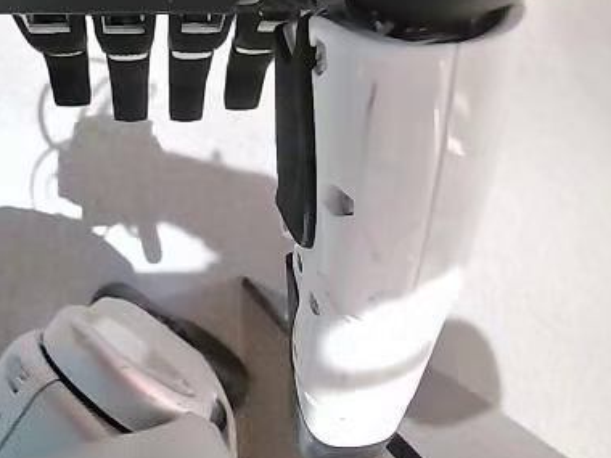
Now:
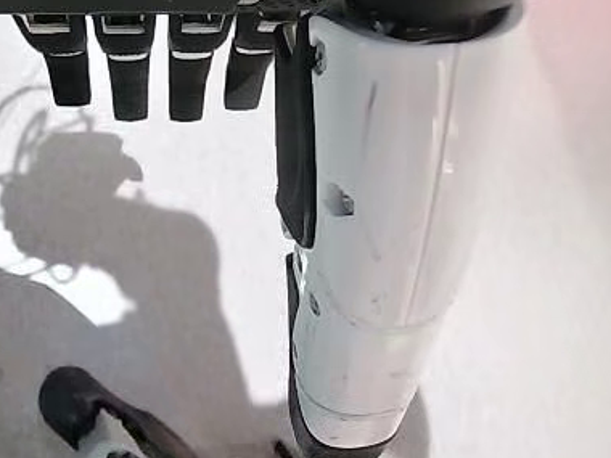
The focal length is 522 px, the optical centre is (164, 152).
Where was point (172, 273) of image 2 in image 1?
[122, 137]
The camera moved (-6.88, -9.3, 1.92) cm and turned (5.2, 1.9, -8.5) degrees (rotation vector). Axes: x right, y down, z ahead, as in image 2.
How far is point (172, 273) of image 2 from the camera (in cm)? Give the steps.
Match in image 1: (122, 137)
Lens distortion: small
With the camera's turn undone = (122, 137) rotated by (-5.2, -1.9, 8.5) degrees = (104, 177)
Parallax in y = 177 - 273 = -96 px
Pixels from centre = 177 - 152 = 25 px
Depth = (focal length · move down - pixels from centre · move ahead) / parallax = (522 · (-9.3) - 25 · 1.92) / (-96) = (-4854.6 - 48) / (-96) = -4902.6 / (-96) = 51.1 cm
